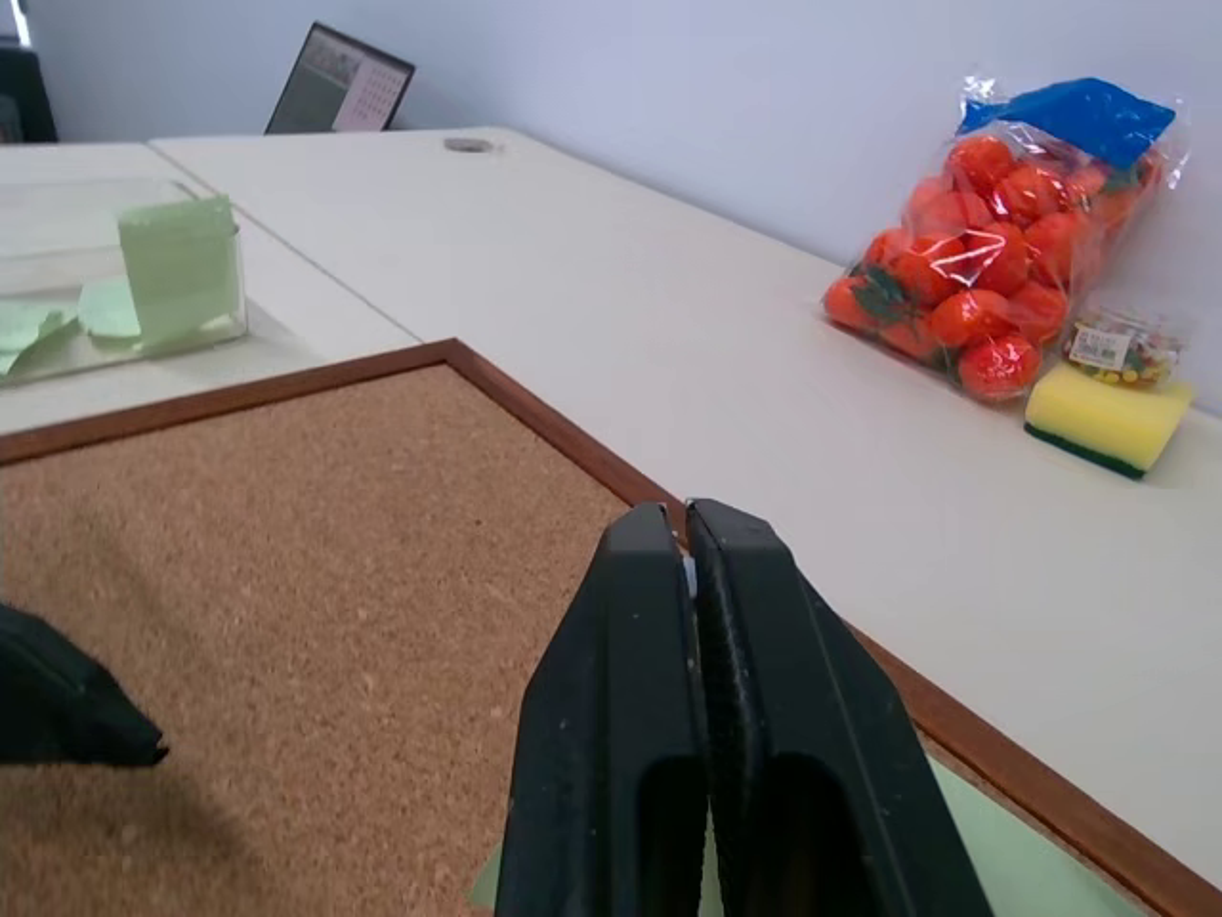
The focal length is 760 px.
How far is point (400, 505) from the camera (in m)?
0.266
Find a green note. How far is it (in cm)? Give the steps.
Position in the image: (180, 247)
Opposite edges: (172, 205), (197, 329)
Size in pixels = √((197 − 172)² + (329 − 205)²) = 126 px
True size ≈ 5.7 cm
Distance = focal length × true size / size in pixels = 760 × 5.7 / 126 = 34.4 cm
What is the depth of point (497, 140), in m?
0.844
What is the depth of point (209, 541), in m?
0.237
